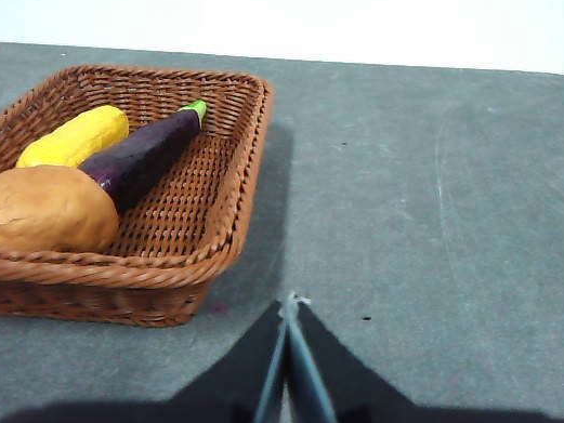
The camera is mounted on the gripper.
* **can see the yellow corn cob:** Yes.
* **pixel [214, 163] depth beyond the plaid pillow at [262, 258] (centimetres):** Not found.
* **measured distance pixel [322, 264] to pixel [196, 182] (centimetres):** 13.3
* **dark purple eggplant (x, y):** [139, 156]
* **tan potato (x, y):** [30, 209]
* **pixel [280, 177] depth (centimetres):** 43.2
